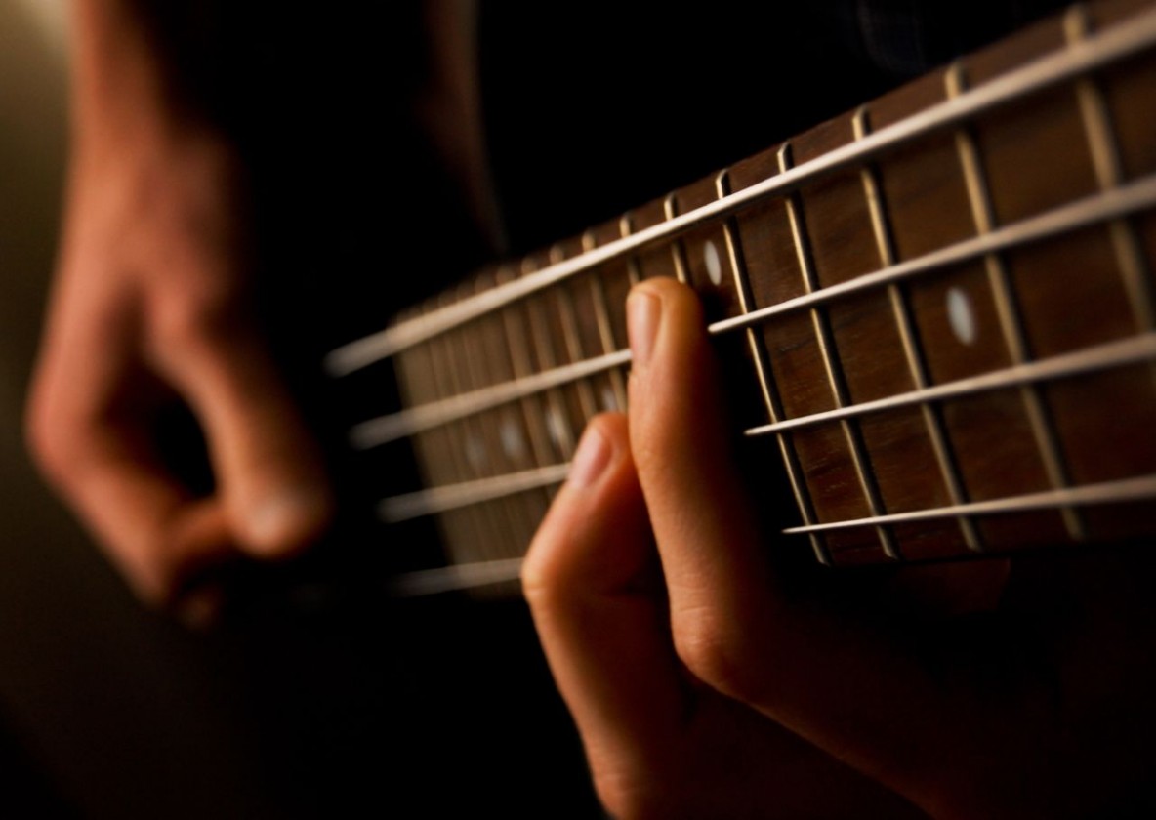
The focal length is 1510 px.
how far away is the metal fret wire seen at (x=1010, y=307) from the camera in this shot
The depth is 0.16 metres.

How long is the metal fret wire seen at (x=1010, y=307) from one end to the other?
It's 0.05 metres long.

